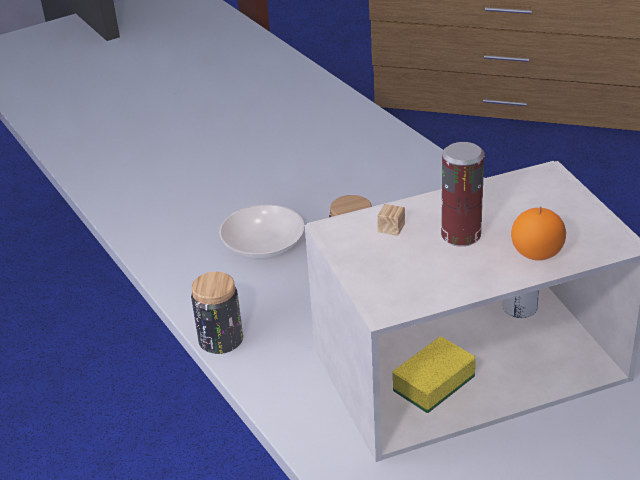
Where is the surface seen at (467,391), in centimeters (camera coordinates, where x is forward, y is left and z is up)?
(149.5, -20.8, -21.3)

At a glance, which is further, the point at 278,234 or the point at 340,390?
the point at 278,234

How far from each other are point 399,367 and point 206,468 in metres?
0.86

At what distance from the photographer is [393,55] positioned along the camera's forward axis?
3.26 meters

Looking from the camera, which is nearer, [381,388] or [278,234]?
[381,388]

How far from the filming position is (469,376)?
4.938 ft

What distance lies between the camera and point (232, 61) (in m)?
2.40

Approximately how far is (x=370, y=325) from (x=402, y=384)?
0.22 m

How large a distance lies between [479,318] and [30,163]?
6.631 feet

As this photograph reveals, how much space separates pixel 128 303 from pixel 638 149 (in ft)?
5.09

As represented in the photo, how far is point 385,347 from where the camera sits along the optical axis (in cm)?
157.9

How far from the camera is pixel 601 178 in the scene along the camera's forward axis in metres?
3.01

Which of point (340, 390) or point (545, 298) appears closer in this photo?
point (340, 390)

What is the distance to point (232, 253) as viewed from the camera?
1.81 meters

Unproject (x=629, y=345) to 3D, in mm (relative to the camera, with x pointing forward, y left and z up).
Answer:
(1473, -430, -146)

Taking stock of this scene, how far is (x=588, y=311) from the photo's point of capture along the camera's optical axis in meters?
1.56

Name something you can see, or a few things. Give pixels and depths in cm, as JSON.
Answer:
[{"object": "cube", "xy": [391, 219], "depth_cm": 141.8}, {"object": "bowl", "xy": [261, 230], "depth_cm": 184.9}]

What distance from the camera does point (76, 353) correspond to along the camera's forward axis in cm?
253.2
